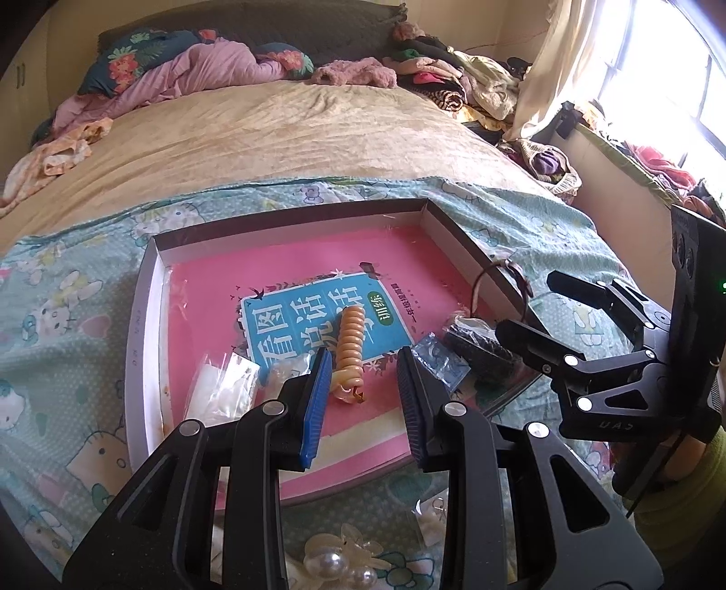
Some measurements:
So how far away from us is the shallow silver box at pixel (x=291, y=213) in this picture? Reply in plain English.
The shallow silver box at pixel (x=291, y=213) sits 0.257 m from the camera.

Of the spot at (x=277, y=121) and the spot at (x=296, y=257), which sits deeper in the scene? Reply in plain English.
From the camera's viewpoint, the farther of the spot at (x=277, y=121) and the spot at (x=296, y=257) is the spot at (x=277, y=121).

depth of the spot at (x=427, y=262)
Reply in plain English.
The spot at (x=427, y=262) is at a depth of 0.284 m.

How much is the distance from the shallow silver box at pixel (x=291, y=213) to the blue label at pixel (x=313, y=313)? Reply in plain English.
The distance of the shallow silver box at pixel (x=291, y=213) from the blue label at pixel (x=313, y=313) is about 0.105 m.

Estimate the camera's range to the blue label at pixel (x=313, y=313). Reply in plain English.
The camera sees the blue label at pixel (x=313, y=313) at a depth of 0.215 m.

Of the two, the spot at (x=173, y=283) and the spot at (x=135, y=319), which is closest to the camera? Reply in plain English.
Depth-wise, of the spot at (x=173, y=283) and the spot at (x=135, y=319), the nearer is the spot at (x=135, y=319).

